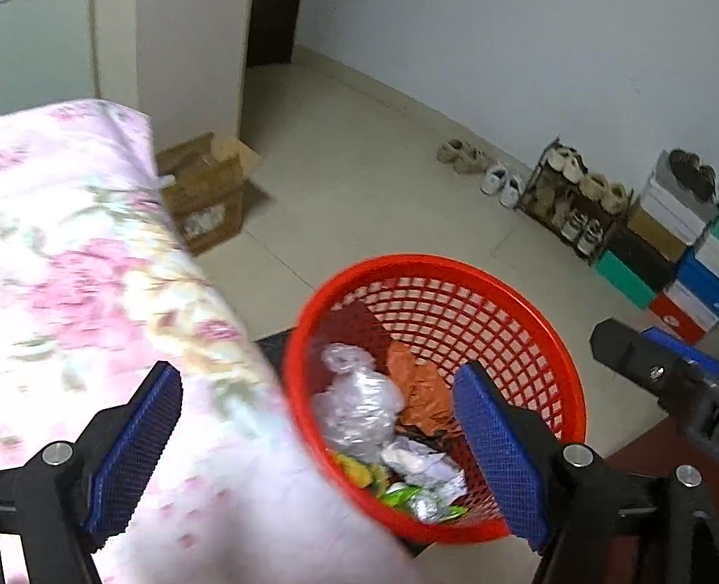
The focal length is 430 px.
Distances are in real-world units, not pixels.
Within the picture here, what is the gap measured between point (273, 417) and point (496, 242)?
55.70 inches

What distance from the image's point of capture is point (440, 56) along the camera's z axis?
1.76 m

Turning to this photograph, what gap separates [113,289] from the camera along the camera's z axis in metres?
0.22

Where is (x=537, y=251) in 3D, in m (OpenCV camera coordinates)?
(0.672, -0.142, 1.519)

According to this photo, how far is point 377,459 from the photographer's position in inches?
13.09

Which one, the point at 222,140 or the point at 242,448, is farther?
the point at 222,140

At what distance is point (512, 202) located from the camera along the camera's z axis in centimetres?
164.2

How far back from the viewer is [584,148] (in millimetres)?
1567

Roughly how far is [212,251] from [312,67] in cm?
155.7

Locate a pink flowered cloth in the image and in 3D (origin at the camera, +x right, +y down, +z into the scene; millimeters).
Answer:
[22, 269], at (-208, -10, 207)

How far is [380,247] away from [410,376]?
1.00 meters

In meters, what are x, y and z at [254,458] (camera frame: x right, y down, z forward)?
(-0.045, 0.076, 0.179)

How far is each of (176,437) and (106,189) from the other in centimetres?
19.8

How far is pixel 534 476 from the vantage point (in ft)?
0.24

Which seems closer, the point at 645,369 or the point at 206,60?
the point at 645,369

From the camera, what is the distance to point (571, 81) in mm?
1449

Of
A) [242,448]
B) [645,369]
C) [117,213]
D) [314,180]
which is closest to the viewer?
[645,369]

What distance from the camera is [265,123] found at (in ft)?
5.51

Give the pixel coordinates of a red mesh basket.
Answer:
[517,325]
